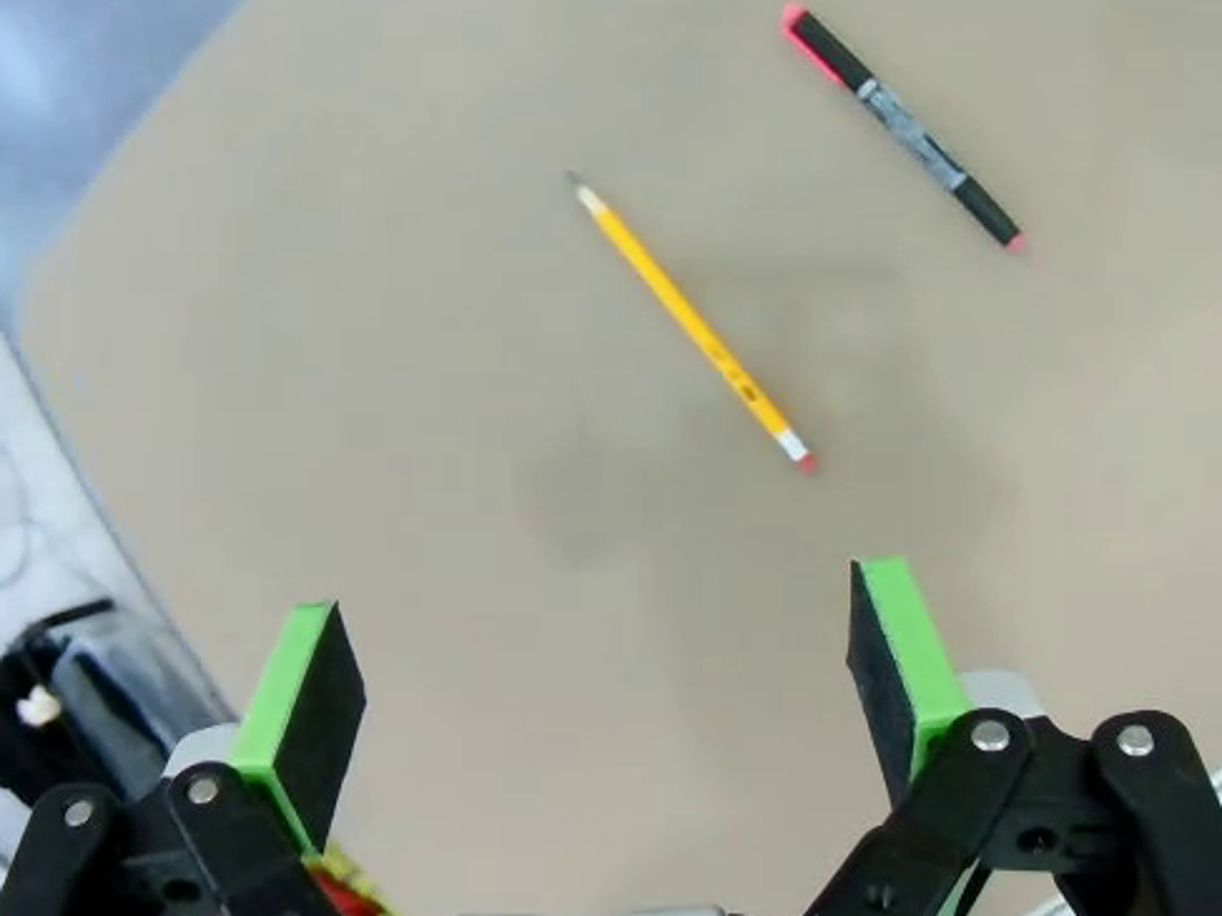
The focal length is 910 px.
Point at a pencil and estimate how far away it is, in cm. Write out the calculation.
Position in the image: (688, 324)
Endpoints: (569, 173), (811, 468)
Apparent size = √((811 - 569)² + (468 - 173)²) = 382 px
Physical size ≈ 16.0 cm
Distance = focal length · physical size / apparent size = 910 · 16.0 / 382 = 38.1 cm
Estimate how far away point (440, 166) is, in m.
0.405
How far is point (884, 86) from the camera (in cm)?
35.1
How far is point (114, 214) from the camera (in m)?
0.461
